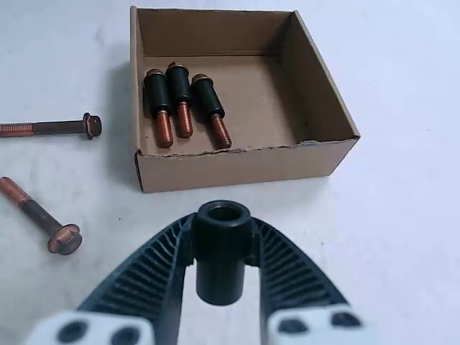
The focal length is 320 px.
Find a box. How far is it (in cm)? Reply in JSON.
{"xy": [237, 169], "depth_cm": 22.5}
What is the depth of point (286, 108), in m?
0.30
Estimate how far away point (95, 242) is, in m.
0.21
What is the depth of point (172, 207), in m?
0.23
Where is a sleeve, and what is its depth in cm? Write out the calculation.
Pixel: (223, 251)
Edges: (224, 200), (224, 305)
Size in the image = 305 − 200 = 105 px
True size ≈ 4.2 cm
Distance from the camera = focal length × true size ÷ size in the image = 320 × 4.2 ÷ 105 = 12.8 cm
